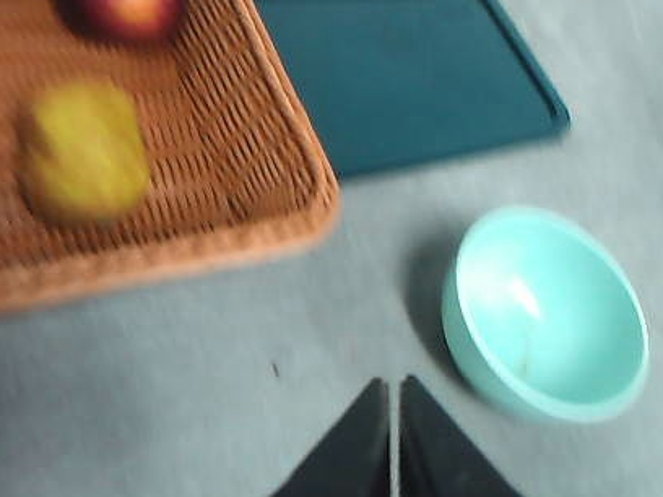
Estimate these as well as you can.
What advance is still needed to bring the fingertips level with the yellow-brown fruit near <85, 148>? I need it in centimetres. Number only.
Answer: 20.6
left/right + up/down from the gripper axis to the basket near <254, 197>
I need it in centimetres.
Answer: 7.5 to the left / 5.2 down
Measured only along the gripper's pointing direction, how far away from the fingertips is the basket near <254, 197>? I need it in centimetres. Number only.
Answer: 26.0
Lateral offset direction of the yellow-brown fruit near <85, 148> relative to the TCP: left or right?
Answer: left
